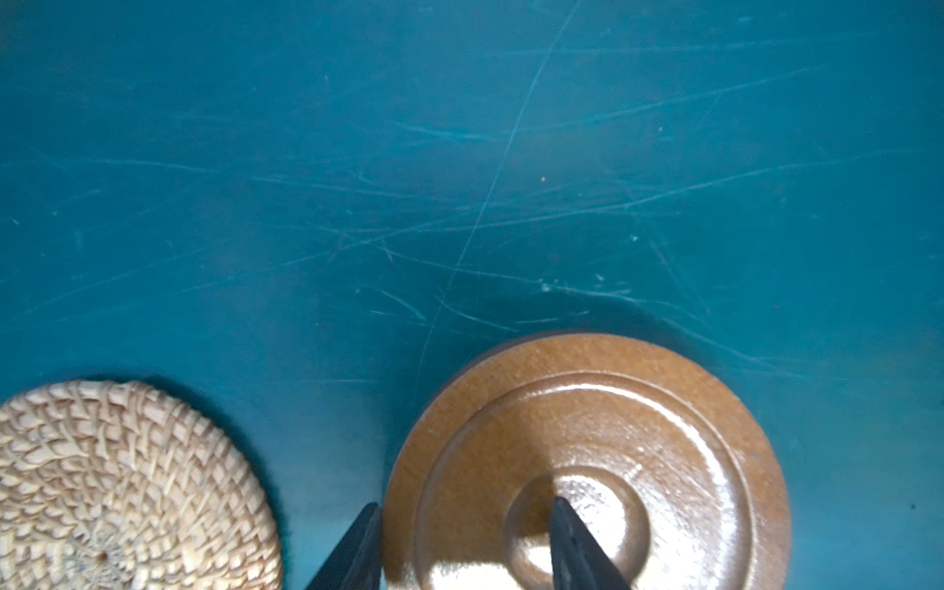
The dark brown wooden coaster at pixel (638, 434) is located 52 millimeters from the end effector's fingertips.
